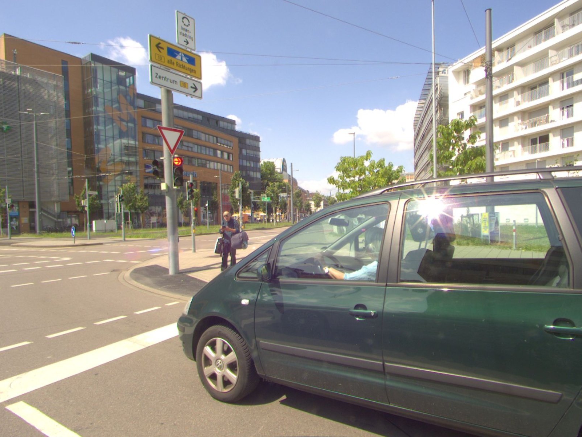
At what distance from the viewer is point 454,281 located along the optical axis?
3.43 metres

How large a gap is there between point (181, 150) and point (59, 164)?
61.5 metres

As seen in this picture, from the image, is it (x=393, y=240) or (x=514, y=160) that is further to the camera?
(x=514, y=160)

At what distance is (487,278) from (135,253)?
16407mm

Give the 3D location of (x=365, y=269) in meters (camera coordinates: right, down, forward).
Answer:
(0.82, 0.54, 3.88)

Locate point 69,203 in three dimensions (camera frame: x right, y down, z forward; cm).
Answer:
(-3826, -248, 6392)

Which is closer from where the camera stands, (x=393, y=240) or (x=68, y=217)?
(x=393, y=240)

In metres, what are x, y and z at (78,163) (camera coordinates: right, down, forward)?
(-37.37, -9.33, 65.17)

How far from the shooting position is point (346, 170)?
2497cm

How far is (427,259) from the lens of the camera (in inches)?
93.7

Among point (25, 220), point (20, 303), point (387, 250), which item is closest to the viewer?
point (387, 250)

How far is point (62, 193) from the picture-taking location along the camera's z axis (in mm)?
57780

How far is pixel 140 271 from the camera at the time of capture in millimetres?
11142

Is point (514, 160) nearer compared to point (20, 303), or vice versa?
point (20, 303)

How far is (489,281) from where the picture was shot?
3.22 m

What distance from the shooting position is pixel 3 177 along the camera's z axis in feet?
170

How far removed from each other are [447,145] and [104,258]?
16.3m

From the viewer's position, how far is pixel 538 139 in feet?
126

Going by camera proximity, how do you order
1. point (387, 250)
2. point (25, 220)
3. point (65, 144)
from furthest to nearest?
point (65, 144) → point (25, 220) → point (387, 250)

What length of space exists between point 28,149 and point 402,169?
53267 mm

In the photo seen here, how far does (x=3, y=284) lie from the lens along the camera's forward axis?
29.9 ft

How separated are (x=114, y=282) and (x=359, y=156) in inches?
852

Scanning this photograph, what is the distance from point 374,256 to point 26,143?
65659 millimetres
